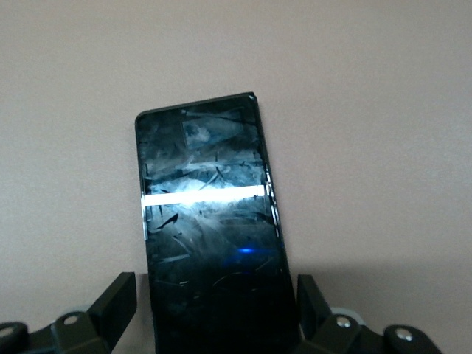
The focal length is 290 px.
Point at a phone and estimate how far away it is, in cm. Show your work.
Pixel: (223, 299)
Endpoints: (144, 237), (278, 221)
Size in pixels = √((278 − 144)² + (237 − 221)²) = 135 px
Real size ≈ 7.3 cm
Distance = focal length × real size ÷ size in pixels = 290 × 7.3 ÷ 135 = 15.7 cm
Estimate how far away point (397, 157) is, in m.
0.168
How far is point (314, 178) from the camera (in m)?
0.168
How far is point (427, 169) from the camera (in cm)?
16.6
